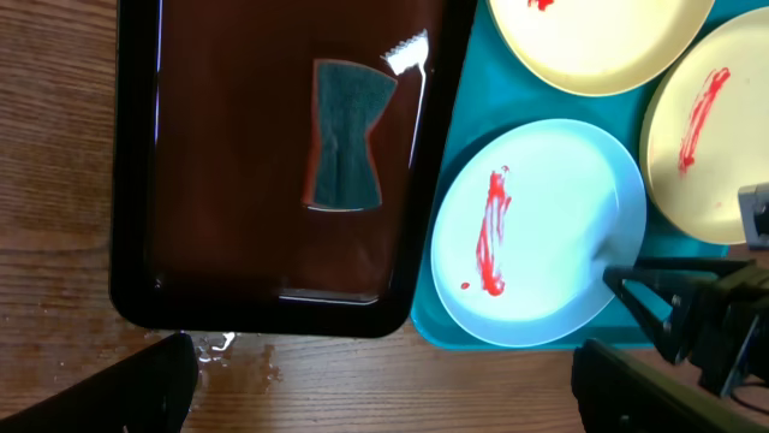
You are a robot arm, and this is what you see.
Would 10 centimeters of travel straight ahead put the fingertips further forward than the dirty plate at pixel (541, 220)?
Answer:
no
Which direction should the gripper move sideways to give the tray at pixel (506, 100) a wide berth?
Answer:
left
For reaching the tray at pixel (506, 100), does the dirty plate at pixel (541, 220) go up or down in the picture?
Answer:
up
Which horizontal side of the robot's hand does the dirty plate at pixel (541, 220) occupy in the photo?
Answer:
right
